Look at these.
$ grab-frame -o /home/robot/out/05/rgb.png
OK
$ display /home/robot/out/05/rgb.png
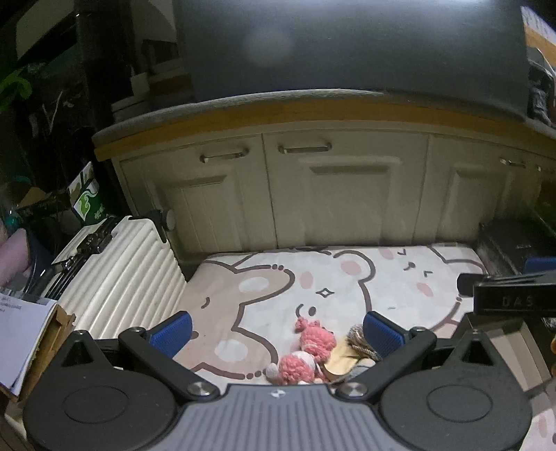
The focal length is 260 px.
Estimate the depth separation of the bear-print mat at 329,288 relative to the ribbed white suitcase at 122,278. 15.0 cm
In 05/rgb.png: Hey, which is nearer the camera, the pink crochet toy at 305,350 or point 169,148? the pink crochet toy at 305,350
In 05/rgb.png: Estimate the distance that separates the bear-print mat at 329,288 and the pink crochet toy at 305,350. 17.9 cm
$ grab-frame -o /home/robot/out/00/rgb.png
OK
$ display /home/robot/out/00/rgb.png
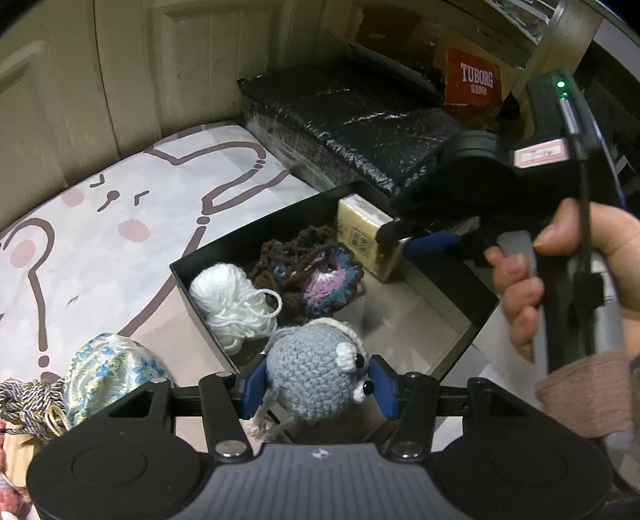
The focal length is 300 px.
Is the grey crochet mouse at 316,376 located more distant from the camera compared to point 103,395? no
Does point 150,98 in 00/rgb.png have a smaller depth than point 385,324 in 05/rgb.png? no
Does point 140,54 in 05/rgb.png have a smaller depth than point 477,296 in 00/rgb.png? no
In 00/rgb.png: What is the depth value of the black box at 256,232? 23.0 cm
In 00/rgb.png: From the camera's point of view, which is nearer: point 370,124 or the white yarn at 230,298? the white yarn at 230,298
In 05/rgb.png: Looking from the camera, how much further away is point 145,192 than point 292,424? 51.9 cm
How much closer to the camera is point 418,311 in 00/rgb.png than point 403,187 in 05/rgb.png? 23.5 cm
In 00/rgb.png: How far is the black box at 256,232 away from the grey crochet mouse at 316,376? 14.3 cm
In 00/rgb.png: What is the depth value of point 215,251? 21.1 cm
